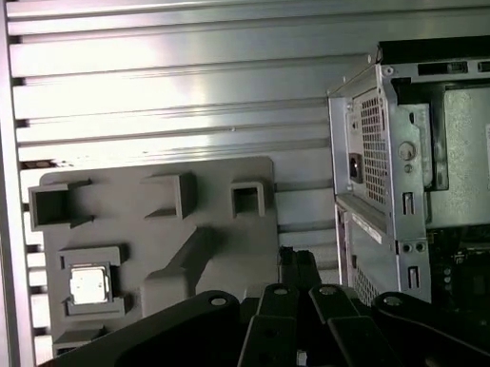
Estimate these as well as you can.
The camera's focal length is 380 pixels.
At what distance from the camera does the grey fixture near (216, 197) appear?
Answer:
35.6 cm.
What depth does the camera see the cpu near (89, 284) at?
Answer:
33.9 cm.
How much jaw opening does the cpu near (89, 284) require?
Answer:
3.5 cm.
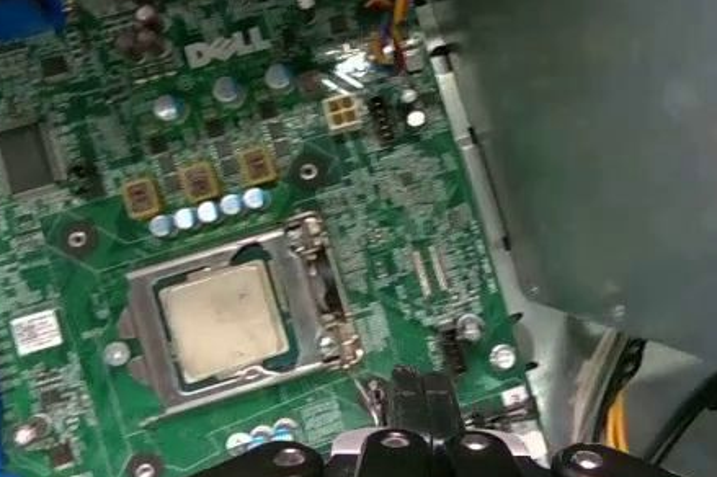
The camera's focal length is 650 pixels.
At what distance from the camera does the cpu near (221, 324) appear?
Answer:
20.1 cm.
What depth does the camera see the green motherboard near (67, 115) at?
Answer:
20.7 cm.
